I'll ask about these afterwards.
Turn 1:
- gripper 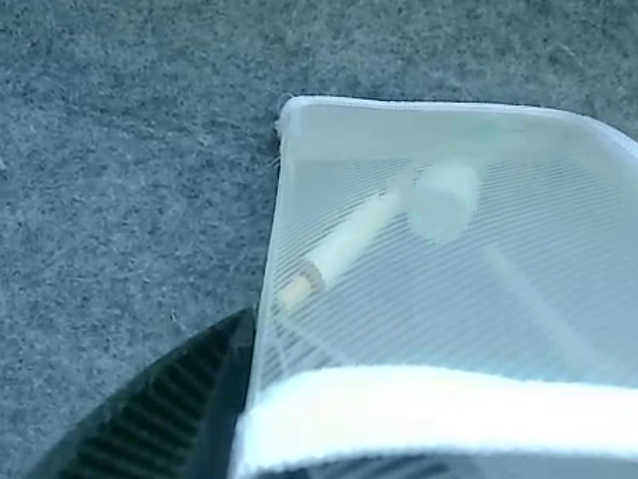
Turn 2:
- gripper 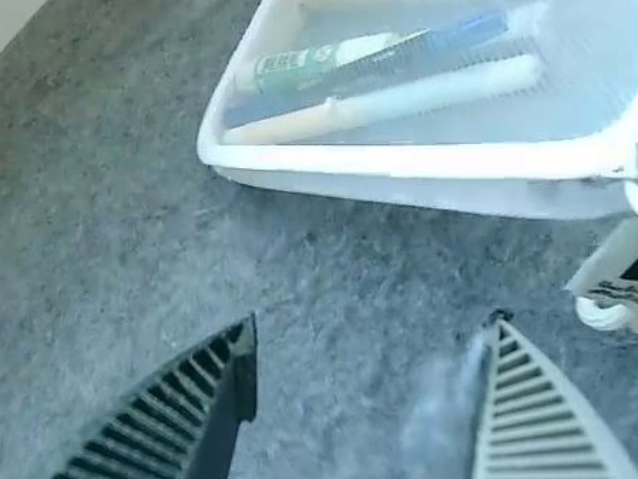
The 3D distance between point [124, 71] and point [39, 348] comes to 6.7 inches.
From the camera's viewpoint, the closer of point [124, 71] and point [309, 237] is point [309, 237].
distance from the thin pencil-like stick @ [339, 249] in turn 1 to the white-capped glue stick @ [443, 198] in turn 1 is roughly 1.8 inches
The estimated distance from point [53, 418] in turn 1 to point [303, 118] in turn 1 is 6.5 inches.
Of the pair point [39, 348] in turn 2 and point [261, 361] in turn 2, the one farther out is point [39, 348] in turn 2.
